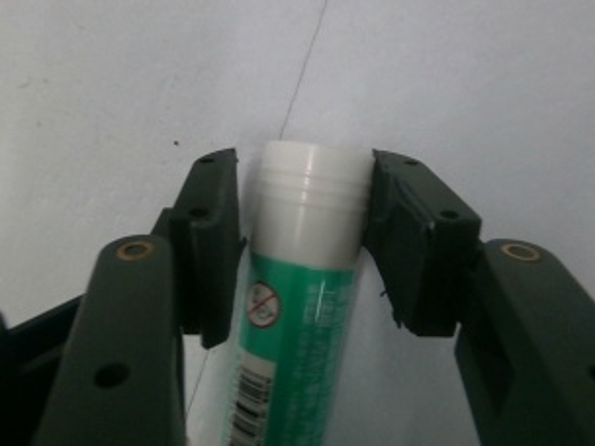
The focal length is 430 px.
how far apart the green glue stick @ (298, 315) and point (212, 81)
Use a full sentence. Answer: The real-world distance between the green glue stick @ (298, 315) and point (212, 81) is approximately 6.6 centimetres.
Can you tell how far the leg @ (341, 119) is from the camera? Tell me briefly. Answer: I can't spot any leg.
How far into the scene is point (539, 79), counting from the camera? Use a full sentence. Answer: From where the picture was taken, point (539, 79) is about 10.6 centimetres away.
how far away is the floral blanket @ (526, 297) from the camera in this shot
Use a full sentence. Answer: I can't tell, because I don't see any floral blanket.
